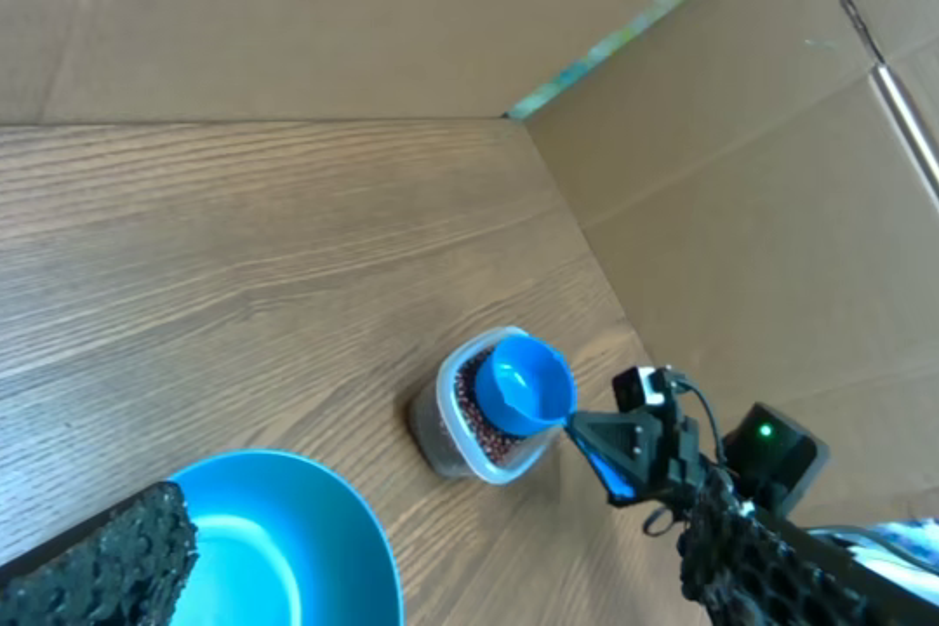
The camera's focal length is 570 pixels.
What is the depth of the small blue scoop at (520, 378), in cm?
51.7
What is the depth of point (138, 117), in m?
0.434
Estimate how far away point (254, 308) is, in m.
0.448
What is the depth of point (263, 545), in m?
0.338
